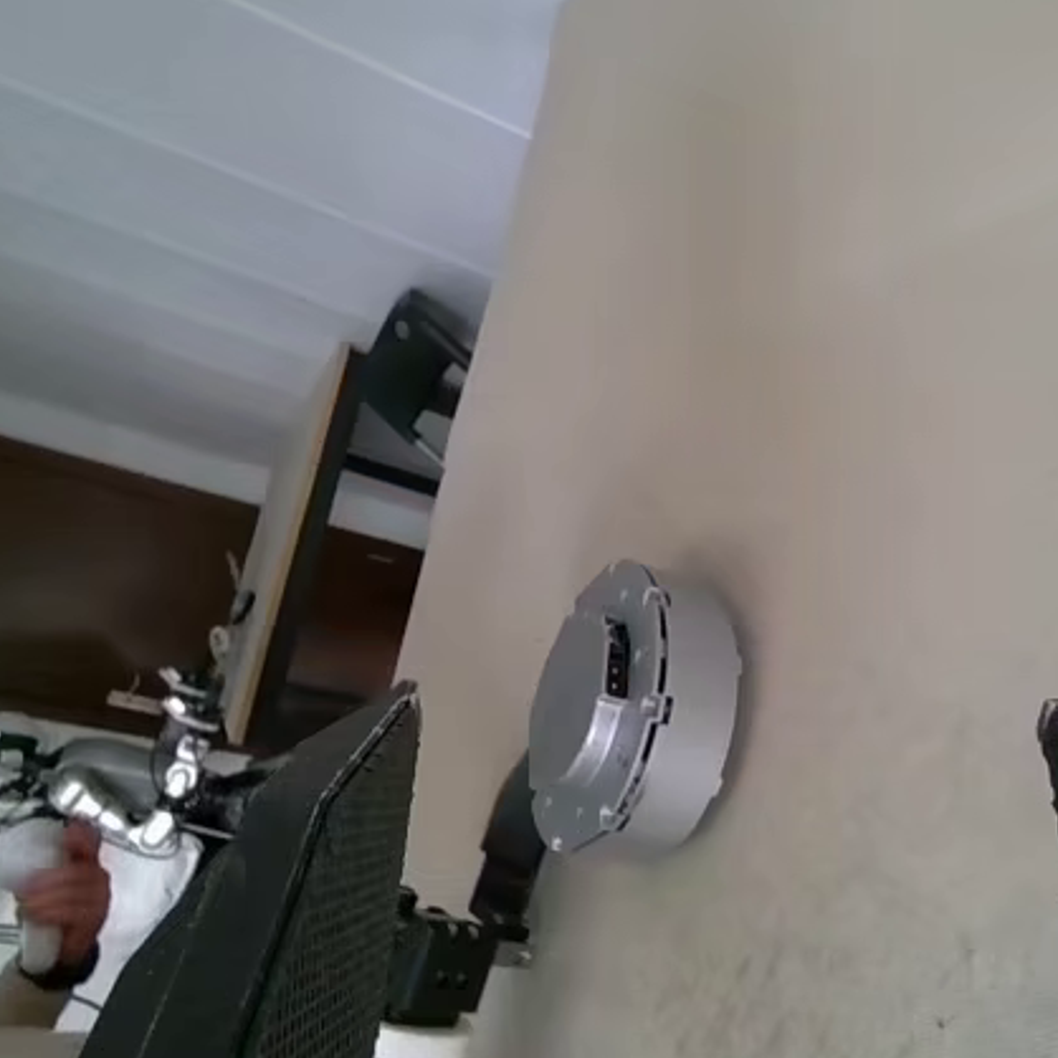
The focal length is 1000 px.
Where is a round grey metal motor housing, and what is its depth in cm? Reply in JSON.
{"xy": [634, 717], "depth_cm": 30.8}
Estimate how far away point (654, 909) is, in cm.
33.1
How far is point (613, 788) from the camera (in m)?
0.309
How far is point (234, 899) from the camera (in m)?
0.071
